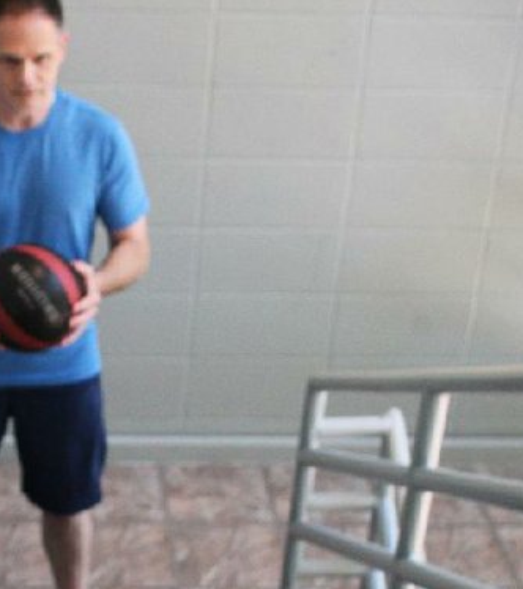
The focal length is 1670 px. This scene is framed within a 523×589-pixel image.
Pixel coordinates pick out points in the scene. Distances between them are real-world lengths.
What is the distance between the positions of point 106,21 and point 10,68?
123cm

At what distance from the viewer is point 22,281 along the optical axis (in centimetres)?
339

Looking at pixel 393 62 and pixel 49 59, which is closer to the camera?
pixel 49 59

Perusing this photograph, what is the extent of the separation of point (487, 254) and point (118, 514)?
1364mm

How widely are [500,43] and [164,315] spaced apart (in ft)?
4.21

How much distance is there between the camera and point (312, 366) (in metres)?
5.19

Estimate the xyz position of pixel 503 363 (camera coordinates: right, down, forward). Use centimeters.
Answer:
(77, 22, 529)

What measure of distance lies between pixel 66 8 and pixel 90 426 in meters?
1.30

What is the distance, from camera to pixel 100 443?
3931mm

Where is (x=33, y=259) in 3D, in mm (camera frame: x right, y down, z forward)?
(-458, -71, 3419)

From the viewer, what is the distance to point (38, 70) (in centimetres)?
344

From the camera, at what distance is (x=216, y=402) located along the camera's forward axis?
521 cm

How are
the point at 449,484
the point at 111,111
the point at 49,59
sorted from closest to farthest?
the point at 449,484, the point at 49,59, the point at 111,111

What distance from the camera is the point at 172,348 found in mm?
5107

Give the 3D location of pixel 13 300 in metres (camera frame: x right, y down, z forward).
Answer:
(-0.50, 0.01, 3.39)

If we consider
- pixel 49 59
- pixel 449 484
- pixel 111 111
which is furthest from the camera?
pixel 111 111

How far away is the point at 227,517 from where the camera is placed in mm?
5041

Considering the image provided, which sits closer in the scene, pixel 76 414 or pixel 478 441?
pixel 76 414

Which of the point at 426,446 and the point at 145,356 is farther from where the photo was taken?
the point at 145,356

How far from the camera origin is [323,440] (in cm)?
396

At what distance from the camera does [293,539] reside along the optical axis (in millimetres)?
3846

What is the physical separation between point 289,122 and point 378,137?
27 cm

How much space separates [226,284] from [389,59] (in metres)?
0.84
